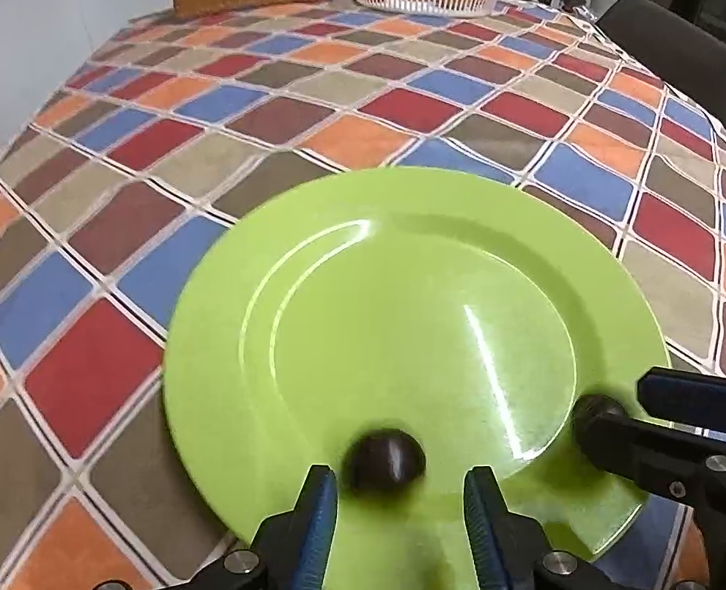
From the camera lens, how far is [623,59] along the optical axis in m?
0.56

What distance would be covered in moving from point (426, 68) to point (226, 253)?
0.33m

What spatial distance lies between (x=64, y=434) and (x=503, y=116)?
1.244 feet

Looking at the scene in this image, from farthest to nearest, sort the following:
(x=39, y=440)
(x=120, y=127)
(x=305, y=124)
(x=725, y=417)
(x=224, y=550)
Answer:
(x=120, y=127), (x=305, y=124), (x=39, y=440), (x=224, y=550), (x=725, y=417)

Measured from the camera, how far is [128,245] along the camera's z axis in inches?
9.72

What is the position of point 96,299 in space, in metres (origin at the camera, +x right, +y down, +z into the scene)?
(-0.148, -0.003, 0.219)

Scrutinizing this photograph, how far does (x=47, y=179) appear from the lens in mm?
312

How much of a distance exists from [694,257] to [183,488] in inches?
12.91

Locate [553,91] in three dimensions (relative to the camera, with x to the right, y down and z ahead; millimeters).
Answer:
(190, -220, 408)

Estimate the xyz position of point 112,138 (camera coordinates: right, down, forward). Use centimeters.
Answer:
(-22.4, -14.7, 34.4)

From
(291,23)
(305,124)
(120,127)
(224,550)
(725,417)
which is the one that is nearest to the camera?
(725,417)

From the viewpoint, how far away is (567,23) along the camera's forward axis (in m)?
0.67

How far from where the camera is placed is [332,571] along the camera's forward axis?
4.69 inches

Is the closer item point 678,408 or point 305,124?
point 678,408

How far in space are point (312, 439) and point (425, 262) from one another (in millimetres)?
105

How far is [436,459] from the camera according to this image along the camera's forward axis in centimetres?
15.7

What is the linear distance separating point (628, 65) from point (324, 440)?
2.237ft

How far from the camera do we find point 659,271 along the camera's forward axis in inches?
9.28

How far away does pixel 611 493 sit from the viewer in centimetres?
13.3

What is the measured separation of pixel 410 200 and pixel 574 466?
158 mm

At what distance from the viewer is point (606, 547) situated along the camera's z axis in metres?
0.12

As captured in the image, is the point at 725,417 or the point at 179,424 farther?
the point at 179,424
